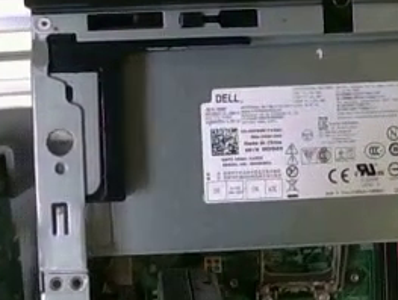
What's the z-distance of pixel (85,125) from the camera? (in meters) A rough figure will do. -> Close to 0.21 meters.
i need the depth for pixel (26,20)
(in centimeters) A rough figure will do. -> Roughly 36 centimeters from the viewpoint.
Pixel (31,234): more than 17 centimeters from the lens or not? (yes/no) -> Yes.
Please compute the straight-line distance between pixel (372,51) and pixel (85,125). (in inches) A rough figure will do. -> About 4 inches apart.
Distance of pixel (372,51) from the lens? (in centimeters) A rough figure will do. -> Around 23 centimeters.
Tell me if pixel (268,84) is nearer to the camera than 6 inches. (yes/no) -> No.
